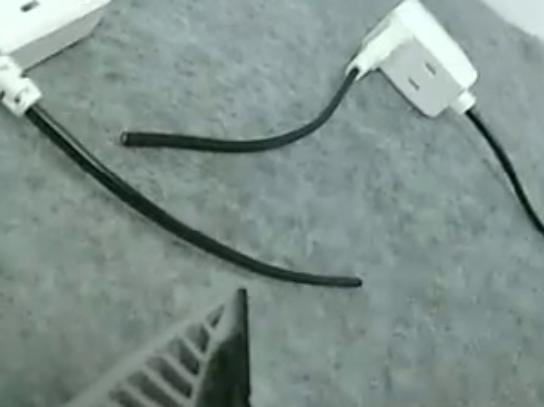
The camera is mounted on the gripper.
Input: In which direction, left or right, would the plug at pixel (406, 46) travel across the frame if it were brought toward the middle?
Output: Left.
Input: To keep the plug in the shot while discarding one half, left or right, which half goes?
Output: Left.
